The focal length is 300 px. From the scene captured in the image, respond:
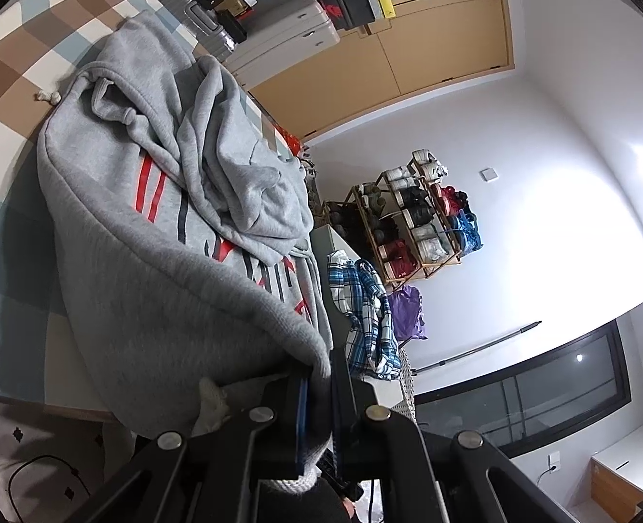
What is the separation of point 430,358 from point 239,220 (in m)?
1.386

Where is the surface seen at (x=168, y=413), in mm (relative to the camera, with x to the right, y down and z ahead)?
(-74, 72, 116)

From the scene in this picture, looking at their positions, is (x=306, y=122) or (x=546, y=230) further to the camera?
(x=306, y=122)

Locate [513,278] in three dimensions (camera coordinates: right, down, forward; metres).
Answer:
(1.041, 0.074, 1.368)

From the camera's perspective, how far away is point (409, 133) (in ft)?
6.704

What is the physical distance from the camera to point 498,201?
156.5 centimetres

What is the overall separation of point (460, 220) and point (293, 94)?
1466 millimetres

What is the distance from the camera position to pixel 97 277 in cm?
11.4

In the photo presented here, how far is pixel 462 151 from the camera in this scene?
1.794 m

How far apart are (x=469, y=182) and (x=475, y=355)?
1072mm

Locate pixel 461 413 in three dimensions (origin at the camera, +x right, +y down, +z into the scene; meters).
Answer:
(1.017, 1.071, 1.751)

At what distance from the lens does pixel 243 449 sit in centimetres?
6.1

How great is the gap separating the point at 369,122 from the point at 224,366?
249.2 centimetres

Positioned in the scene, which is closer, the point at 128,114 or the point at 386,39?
the point at 128,114

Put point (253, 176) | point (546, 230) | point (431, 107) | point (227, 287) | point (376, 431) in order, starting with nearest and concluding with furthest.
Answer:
point (376, 431) → point (227, 287) → point (253, 176) → point (546, 230) → point (431, 107)

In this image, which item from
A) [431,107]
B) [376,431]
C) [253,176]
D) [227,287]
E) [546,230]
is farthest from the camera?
[431,107]

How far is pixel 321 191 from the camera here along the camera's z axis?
2.177 metres

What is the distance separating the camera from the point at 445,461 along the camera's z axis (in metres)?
0.059

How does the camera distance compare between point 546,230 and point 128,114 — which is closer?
point 128,114

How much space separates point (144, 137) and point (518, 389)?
2332 mm

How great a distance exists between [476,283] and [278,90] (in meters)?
1.812

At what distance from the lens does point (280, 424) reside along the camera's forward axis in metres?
0.073

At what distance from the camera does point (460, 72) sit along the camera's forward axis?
1.820 meters
